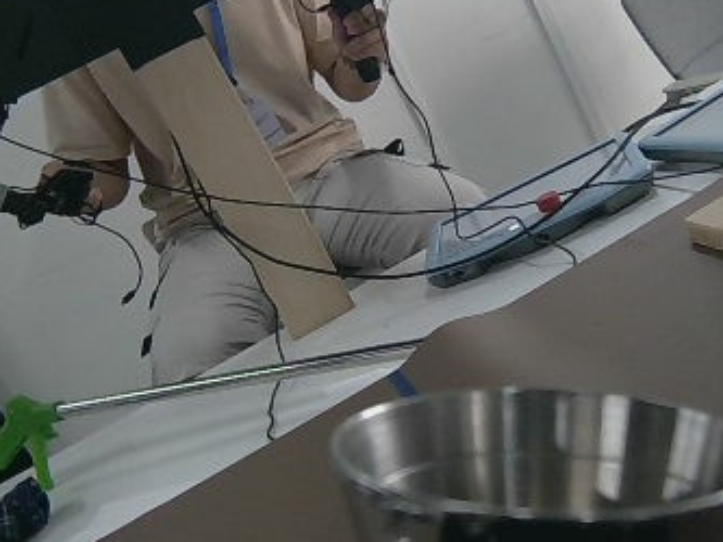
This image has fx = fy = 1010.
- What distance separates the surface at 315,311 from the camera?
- 1324 millimetres.
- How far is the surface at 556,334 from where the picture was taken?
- 636 millimetres.
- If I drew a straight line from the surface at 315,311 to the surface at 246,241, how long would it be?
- 127 millimetres.
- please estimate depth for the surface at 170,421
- 1266 millimetres.
